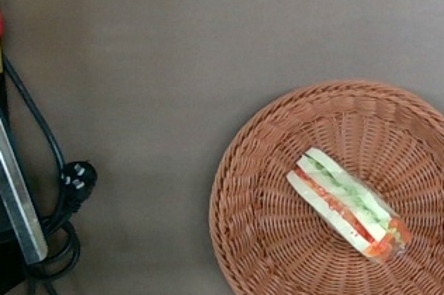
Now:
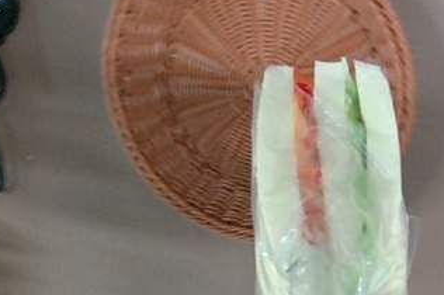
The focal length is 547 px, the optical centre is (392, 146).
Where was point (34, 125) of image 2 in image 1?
[109, 283]
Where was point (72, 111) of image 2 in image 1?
[151, 263]
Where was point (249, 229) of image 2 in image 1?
out of view
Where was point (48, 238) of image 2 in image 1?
out of view
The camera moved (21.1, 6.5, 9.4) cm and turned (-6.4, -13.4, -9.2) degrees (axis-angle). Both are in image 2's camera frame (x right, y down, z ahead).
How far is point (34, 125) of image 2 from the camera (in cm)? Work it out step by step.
Same point in image 1: (109, 283)
Lens distortion: small
Corrected for the turn = (109, 283) rotated by (6.4, 13.4, 9.2) degrees = (248, 178)
Parallax in x = 248 − 34 = 214 px
Pixels from centre = 248 − 392 = -144 px
Depth = (focal length × move right − pixels from centre × move ahead) / parallax = (547 × 21.1 − (-144) × 9.4) / 214 = (11541.7 − (-1353.6)) / 214 = 12895.3 / 214 = 60.3 cm
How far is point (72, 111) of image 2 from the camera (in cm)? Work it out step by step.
Same point in image 1: (151, 263)
Lens distortion: small
Corrected for the turn = (151, 263) rotated by (6.4, 13.4, 9.2) degrees = (284, 168)
Parallax in x = 284 − 72 = 212 px
Pixels from centre = 284 − 392 = -108 px
Depth = (focal length × move right − pixels from centre × move ahead) / parallax = (547 × 21.1 − (-108) × 9.4) / 212 = (11541.7 − (-1015.2)) / 212 = 12556.9 / 212 = 59.2 cm
